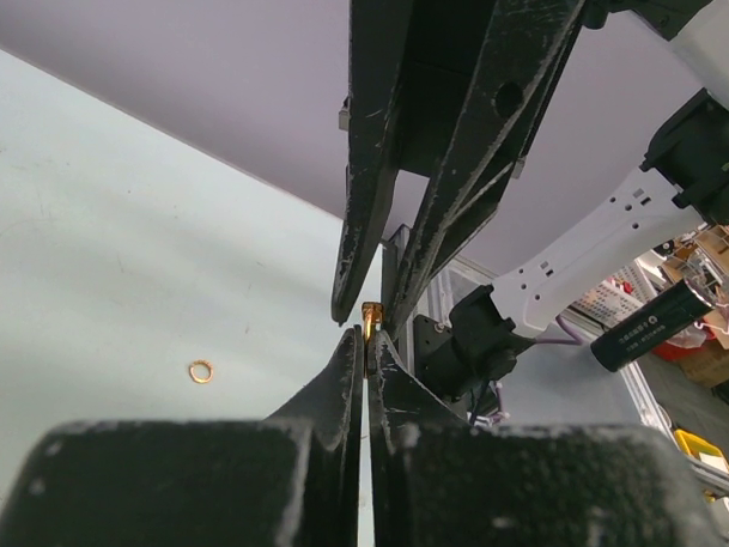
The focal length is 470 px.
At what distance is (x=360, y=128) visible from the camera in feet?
0.48

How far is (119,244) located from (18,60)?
12.28 inches

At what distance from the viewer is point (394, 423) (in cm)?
7.4

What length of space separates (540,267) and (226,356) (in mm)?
327

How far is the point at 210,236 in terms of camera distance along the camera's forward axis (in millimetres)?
559

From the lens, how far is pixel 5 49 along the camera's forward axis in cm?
64.1

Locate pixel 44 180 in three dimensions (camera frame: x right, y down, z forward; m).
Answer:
(-0.331, -0.097, 0.486)

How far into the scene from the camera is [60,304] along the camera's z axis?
16.02 inches

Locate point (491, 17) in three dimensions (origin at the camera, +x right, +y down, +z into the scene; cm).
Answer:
(3.3, -6.6, 12.1)

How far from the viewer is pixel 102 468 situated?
0.03 meters

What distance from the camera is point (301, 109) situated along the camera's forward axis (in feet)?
2.27

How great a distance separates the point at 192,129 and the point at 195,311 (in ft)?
1.18

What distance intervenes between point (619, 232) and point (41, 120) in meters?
0.63

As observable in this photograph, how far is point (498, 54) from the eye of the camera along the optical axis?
0.12 metres

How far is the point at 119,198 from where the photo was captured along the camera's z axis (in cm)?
52.3

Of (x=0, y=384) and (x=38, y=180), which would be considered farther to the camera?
(x=38, y=180)

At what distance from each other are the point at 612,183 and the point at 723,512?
548 millimetres

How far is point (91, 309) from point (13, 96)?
30.7 cm

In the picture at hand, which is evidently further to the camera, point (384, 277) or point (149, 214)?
point (384, 277)

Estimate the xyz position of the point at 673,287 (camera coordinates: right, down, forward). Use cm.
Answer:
(52.0, 2.4, 77.4)

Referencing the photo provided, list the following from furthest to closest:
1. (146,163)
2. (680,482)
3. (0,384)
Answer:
(146,163) > (0,384) > (680,482)

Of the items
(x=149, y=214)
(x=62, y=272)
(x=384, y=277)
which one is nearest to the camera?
(x=62, y=272)

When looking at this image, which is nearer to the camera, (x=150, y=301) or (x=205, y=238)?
(x=150, y=301)
